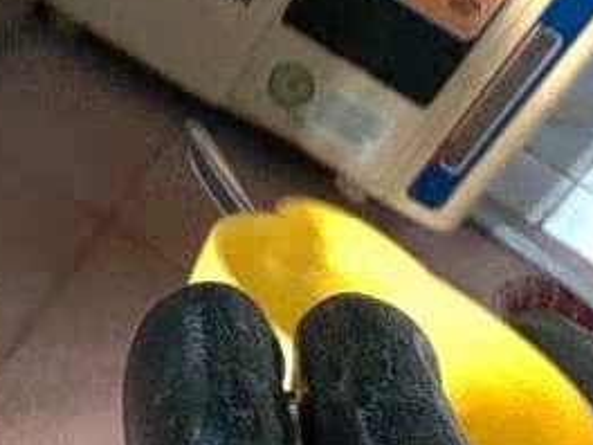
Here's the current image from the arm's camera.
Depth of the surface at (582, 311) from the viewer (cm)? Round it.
51 cm
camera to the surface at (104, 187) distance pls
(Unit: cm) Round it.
33 cm
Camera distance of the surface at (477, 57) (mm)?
372 mm
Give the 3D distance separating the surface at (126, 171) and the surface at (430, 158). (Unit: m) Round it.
0.13 m
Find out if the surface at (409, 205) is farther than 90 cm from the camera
No
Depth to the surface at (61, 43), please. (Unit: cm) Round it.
39 cm
